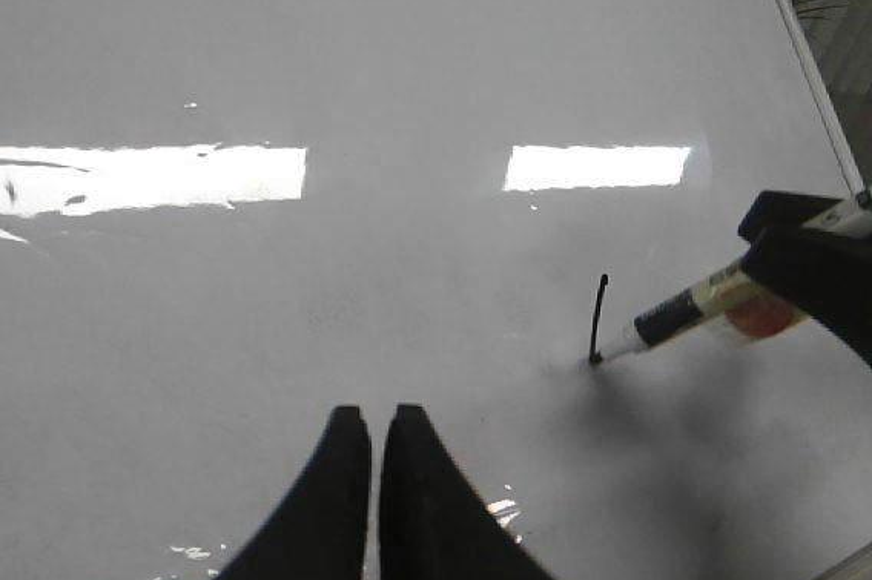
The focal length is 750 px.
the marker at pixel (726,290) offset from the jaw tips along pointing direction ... 18.0 cm
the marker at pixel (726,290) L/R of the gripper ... right
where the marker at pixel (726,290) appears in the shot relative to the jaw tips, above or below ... above
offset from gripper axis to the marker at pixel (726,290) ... right 14.1 cm, down 5.2 cm
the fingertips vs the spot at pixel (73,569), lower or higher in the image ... higher
